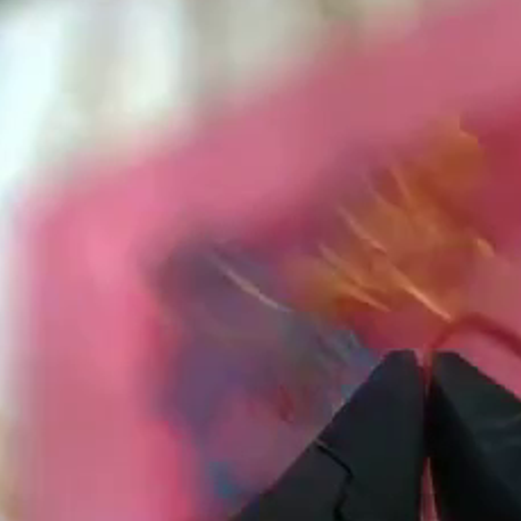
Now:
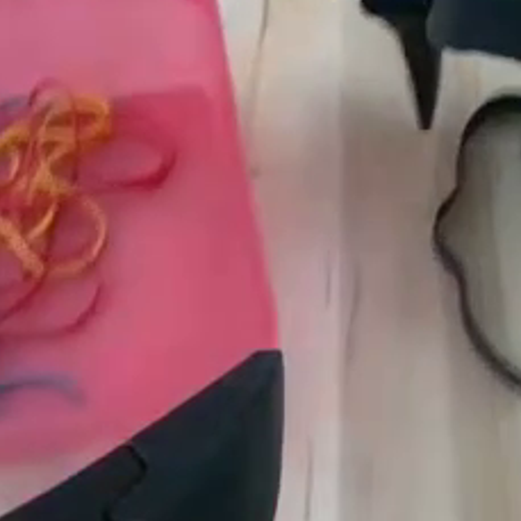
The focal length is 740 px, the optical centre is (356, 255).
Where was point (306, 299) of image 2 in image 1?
out of view
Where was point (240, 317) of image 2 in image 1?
out of view
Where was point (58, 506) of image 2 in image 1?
on the gripper
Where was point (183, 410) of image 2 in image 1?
on the gripper
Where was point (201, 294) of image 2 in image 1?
out of view
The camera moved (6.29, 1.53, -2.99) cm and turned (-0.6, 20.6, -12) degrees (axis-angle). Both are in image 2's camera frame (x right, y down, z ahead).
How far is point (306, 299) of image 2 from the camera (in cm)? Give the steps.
In image 1: out of view, so can't triangulate
Depth by eye ~ 31.6 cm
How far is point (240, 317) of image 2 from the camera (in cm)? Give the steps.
In image 1: out of view, so can't triangulate
Depth by eye ~ 31.0 cm
